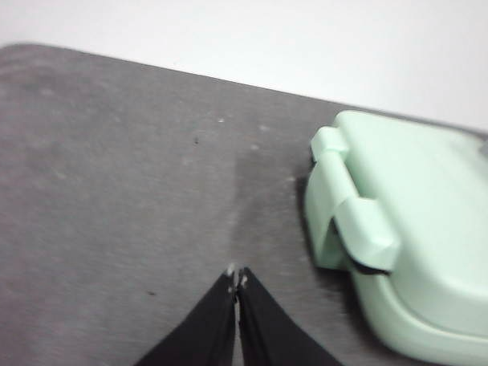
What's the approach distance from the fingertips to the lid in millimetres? 110 millimeters
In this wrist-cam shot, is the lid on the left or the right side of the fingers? right
